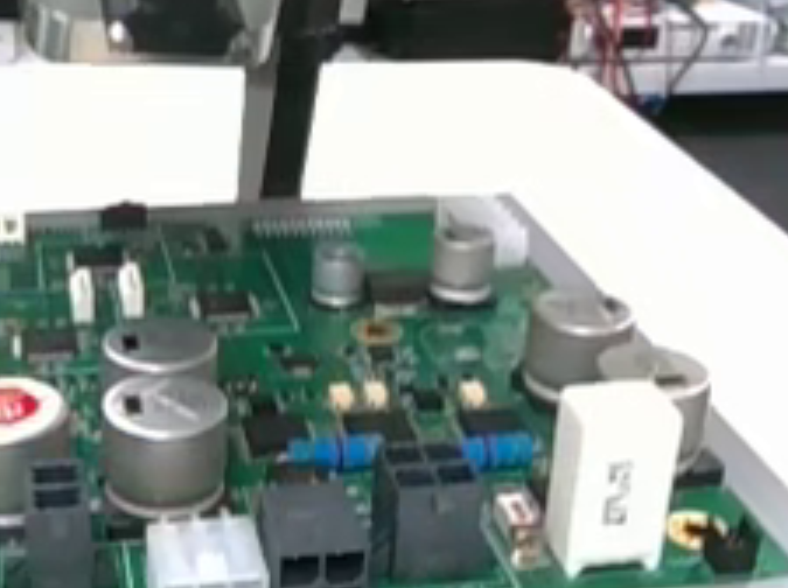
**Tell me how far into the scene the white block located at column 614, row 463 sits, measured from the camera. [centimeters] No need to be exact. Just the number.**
19

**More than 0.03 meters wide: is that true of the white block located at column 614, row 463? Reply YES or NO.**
NO

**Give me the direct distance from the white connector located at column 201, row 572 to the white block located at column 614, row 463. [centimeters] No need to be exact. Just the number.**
6

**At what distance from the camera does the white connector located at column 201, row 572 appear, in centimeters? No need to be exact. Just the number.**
18

